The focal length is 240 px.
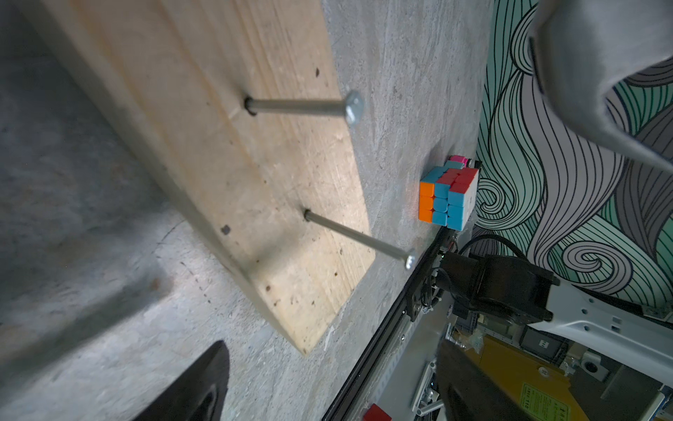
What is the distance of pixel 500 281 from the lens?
327 mm

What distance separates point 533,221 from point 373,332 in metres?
0.527

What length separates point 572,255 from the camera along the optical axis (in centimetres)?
55.3

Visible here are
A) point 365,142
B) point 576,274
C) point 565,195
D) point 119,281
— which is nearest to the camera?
point 119,281

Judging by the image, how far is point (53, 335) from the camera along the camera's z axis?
0.082 m

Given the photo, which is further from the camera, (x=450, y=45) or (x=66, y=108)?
(x=450, y=45)

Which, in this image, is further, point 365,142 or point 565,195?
point 565,195

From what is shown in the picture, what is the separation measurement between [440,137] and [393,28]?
17.0 centimetres

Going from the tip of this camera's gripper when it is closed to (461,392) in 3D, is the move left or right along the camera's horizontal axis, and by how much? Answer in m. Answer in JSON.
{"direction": "right", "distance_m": 0.042}

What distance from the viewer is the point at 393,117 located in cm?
21.8

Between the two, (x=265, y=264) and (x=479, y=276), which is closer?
(x=265, y=264)

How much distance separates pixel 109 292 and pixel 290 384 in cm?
14.8

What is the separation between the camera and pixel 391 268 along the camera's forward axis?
29.2 centimetres

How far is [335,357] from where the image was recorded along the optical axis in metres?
0.236

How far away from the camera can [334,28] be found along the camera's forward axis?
0.470 ft

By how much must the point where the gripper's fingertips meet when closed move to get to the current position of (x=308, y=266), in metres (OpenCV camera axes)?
(-0.011, -0.027, 0.020)

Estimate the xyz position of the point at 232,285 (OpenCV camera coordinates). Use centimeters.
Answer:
(-5.5, 3.6, 13.0)

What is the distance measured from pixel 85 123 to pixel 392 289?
0.306m

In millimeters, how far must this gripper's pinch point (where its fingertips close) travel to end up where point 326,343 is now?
135

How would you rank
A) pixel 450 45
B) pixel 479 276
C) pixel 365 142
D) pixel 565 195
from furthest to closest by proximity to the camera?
pixel 565 195 > pixel 479 276 > pixel 450 45 > pixel 365 142

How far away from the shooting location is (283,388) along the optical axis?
18.4 centimetres

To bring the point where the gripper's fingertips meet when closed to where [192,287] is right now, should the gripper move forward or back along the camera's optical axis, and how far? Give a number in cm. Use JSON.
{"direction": "forward", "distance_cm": 1.9}

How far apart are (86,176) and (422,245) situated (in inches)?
14.33

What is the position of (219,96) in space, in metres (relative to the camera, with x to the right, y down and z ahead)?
(-0.033, -0.033, 0.070)

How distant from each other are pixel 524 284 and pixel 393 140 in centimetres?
26.6

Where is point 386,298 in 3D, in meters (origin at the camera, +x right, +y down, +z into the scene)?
(0.069, 0.100, 0.301)

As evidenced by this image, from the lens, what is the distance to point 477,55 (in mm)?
368
